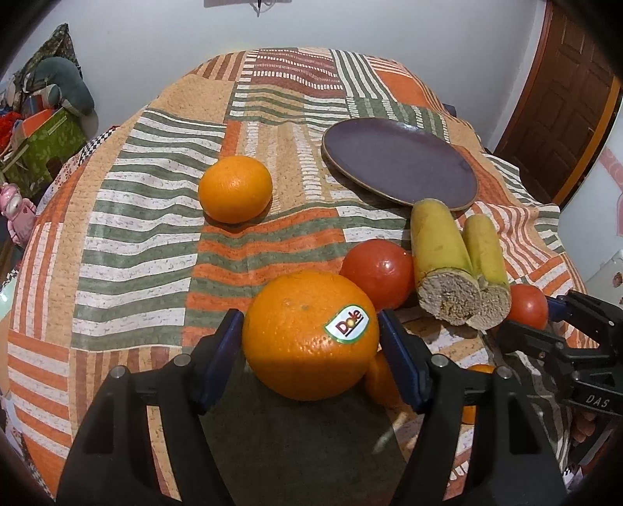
Looking through the camera, the large orange @ (311,335) is about 8.7 cm away.
The distance from the camera to the spot at pixel (306,112) comes out to 34.9 cm.
The distance from the camera to the striped tablecloth @ (136,249) comes out to 16.4 cm.
From the viewpoint of this photo, the spot at pixel (298,72) is 36.3 cm away.
Between the spot at pixel (424,161) and the spot at pixel (183,313), the lens is nearest to the spot at pixel (183,313).
